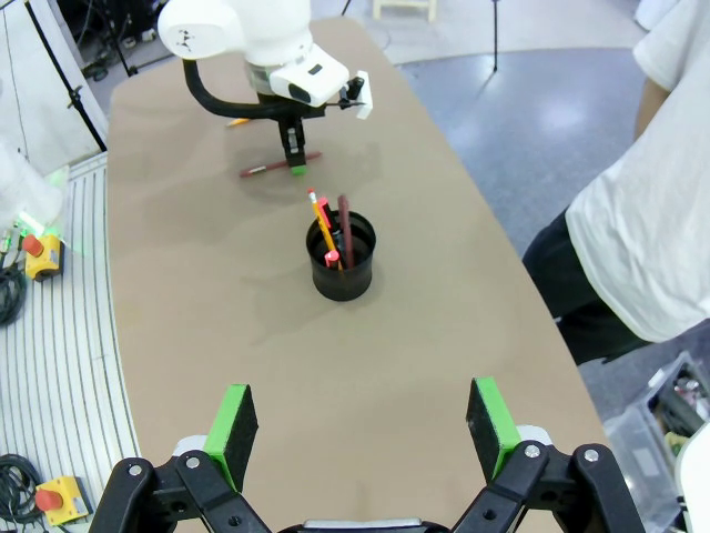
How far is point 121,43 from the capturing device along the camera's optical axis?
2.25m

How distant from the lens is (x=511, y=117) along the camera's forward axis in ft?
6.53

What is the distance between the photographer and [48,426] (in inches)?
22.59

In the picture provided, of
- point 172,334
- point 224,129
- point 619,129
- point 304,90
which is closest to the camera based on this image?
point 304,90

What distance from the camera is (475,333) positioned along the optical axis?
0.52 metres

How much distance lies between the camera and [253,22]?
35.3 cm

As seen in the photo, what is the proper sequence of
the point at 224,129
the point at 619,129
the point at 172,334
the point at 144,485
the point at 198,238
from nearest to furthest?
the point at 144,485 < the point at 172,334 < the point at 198,238 < the point at 224,129 < the point at 619,129

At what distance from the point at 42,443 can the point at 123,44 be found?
2.86m

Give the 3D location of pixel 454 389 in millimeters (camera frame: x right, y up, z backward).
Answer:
(127, -142, -493)

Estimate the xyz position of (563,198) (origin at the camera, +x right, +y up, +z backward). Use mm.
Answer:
(1018, 391, -1769)

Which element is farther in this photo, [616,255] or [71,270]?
[71,270]

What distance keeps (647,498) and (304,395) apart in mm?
1589

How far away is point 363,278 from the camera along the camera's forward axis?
0.50 m

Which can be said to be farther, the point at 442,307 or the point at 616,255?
the point at 616,255

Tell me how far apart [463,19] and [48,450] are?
3175mm

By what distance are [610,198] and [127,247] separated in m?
0.81

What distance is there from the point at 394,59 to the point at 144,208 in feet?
6.70

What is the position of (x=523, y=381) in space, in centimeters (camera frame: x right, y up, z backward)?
(22.4, -13.8, -49.5)

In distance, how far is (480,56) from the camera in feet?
7.31

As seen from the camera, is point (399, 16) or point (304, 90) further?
point (399, 16)

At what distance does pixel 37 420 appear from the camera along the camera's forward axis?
22.68 inches

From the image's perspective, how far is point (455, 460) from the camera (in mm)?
455

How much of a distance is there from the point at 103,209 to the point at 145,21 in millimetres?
2459
